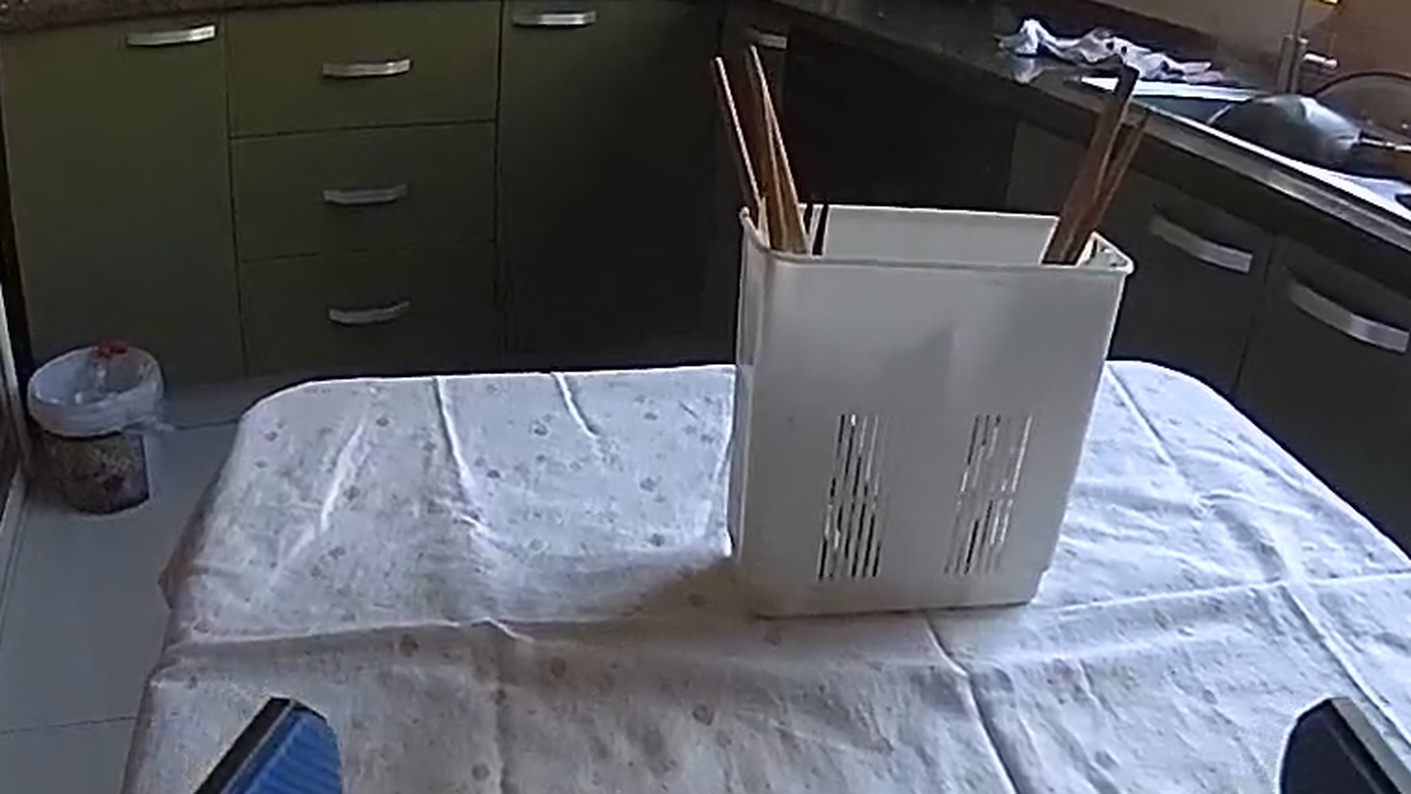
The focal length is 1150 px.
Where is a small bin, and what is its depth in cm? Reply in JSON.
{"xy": [915, 374], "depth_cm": 42.5}
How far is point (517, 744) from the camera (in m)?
0.383
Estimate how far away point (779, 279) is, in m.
0.397
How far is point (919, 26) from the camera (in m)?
1.603
